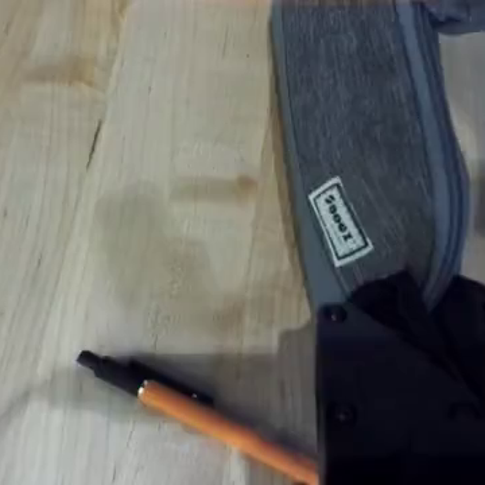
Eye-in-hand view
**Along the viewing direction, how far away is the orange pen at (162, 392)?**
Depth: 220mm.

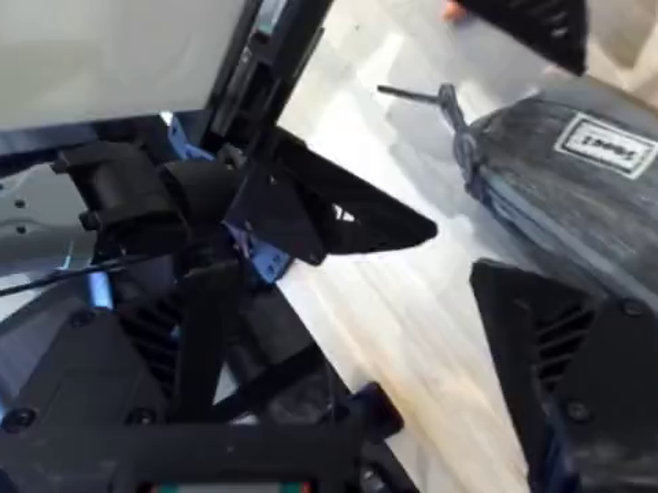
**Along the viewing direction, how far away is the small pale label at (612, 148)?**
Depth: 205mm.

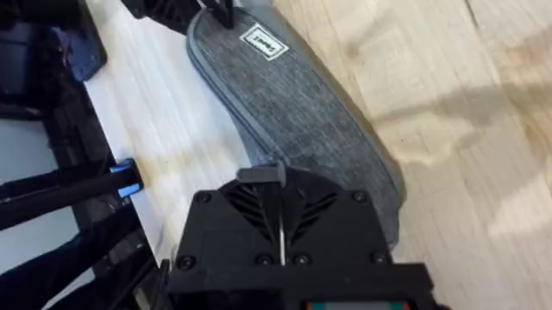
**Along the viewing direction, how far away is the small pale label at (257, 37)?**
Depth: 241mm.

